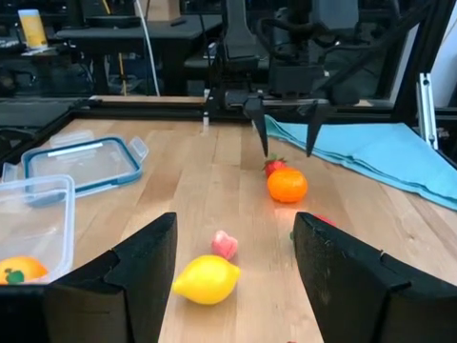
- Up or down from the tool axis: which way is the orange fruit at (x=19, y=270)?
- You'd move down.
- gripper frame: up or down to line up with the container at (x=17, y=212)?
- Go down.
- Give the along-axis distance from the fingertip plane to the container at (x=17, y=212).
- Approx. 27 cm.
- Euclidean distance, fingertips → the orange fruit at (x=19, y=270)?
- Looks like 24 cm.
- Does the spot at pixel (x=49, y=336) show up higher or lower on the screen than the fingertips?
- In the shot, the spot at pixel (x=49, y=336) appears lower than the fingertips.
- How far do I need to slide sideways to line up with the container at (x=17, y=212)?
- 27 cm left.
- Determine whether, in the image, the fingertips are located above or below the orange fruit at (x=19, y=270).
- In the image, the fingertips are above the orange fruit at (x=19, y=270).
